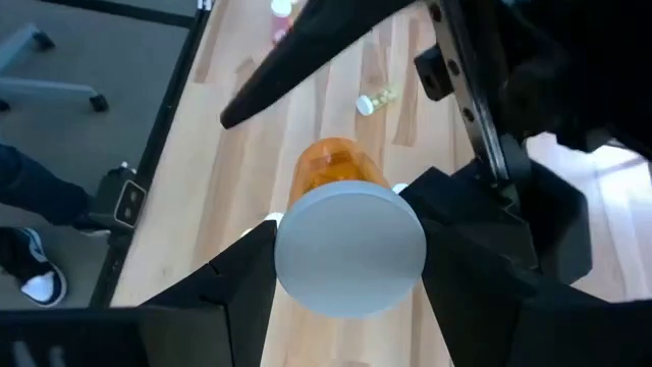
the matt white plastic cap at 349,255 grasp width:
4.2 centimeters.
